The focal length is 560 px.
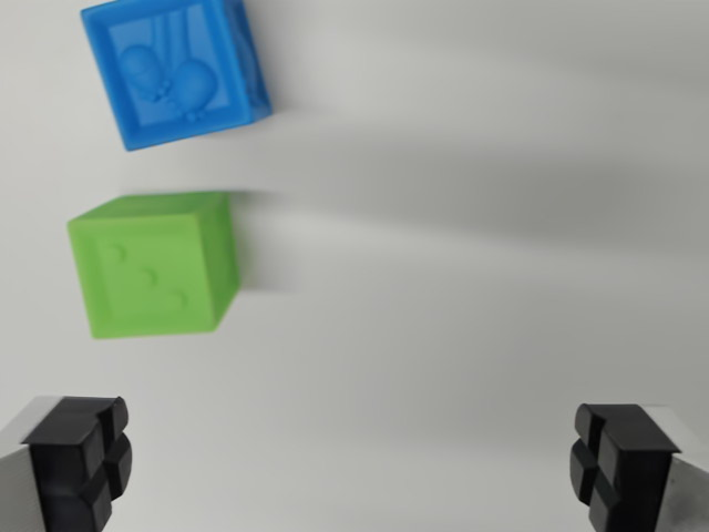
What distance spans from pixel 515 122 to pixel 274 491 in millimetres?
246

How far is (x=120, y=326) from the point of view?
0.806 ft

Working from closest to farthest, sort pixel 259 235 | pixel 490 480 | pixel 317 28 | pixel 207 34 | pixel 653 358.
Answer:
pixel 207 34
pixel 317 28
pixel 259 235
pixel 653 358
pixel 490 480

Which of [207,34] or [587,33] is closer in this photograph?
[207,34]

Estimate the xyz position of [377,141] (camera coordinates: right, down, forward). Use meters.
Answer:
(0.007, -0.061, 0.273)

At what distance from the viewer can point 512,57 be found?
261 mm

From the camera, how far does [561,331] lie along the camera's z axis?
302 mm

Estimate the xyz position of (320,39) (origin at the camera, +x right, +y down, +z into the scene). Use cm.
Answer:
(-1.9, -10.5, 25.9)

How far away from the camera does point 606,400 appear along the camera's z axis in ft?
1.033

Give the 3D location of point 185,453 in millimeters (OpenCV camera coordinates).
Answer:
(-102, 108, 326)

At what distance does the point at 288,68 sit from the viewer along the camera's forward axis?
26.3cm

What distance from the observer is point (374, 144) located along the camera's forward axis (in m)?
0.273

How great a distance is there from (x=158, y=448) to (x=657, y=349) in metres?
0.283

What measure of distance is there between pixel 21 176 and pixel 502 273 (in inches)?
9.67

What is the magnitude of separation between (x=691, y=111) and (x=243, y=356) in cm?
25.6

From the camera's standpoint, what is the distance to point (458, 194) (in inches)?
11.04

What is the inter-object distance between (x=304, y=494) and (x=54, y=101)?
250 mm

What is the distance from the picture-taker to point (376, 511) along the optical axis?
0.338 m

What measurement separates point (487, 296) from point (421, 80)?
11.5 centimetres

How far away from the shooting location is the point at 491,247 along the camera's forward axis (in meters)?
0.288

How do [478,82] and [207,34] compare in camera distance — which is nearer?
[207,34]

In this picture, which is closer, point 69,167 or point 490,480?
point 69,167

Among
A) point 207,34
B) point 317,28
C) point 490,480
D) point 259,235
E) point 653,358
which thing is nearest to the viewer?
point 207,34
